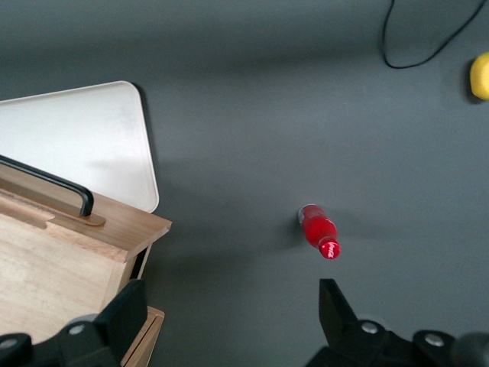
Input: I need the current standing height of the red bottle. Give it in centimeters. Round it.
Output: 19 cm
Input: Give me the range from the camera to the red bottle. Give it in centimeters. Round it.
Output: 45 cm
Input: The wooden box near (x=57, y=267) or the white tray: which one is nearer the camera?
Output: the wooden box
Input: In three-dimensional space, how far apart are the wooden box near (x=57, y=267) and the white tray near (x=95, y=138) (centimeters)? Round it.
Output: 42 cm
